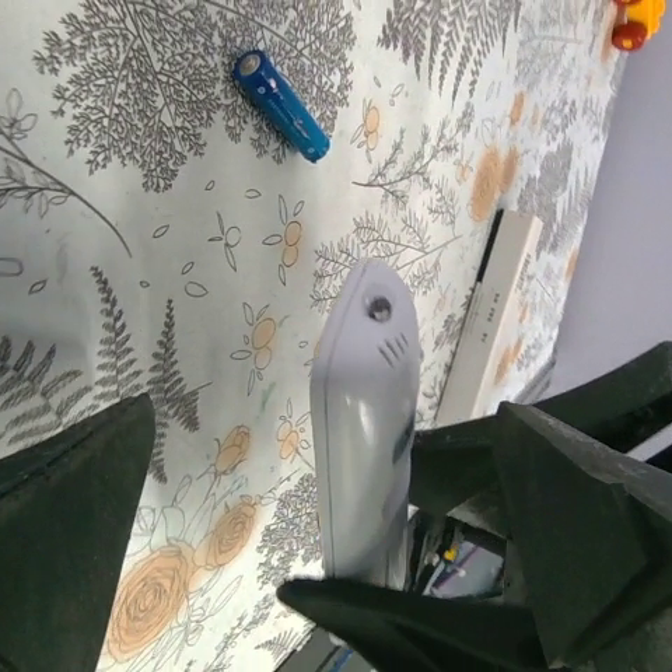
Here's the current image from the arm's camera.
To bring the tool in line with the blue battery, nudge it left.
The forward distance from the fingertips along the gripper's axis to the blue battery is 3.1 inches.
